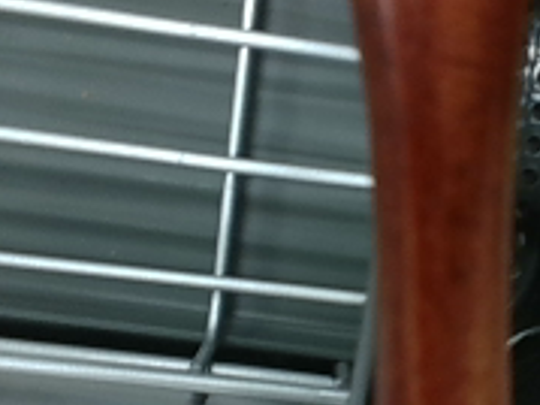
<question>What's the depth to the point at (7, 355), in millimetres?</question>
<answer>~211 mm.</answer>
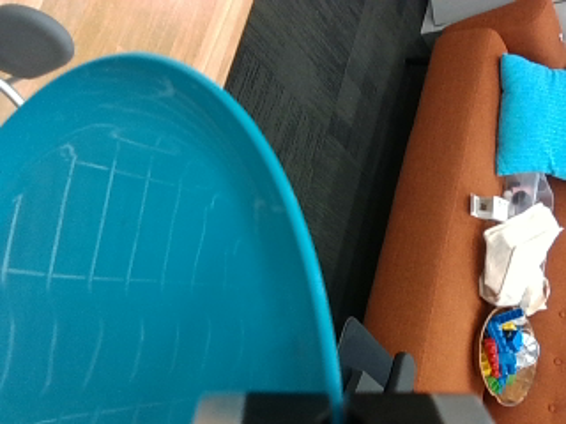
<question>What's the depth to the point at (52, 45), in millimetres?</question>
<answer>~254 mm.</answer>
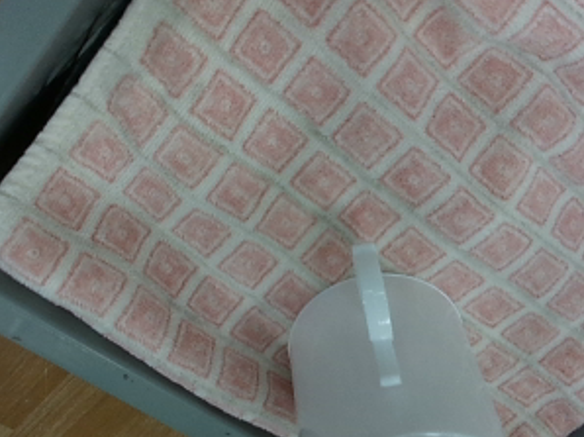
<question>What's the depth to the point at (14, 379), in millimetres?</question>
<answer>~384 mm.</answer>
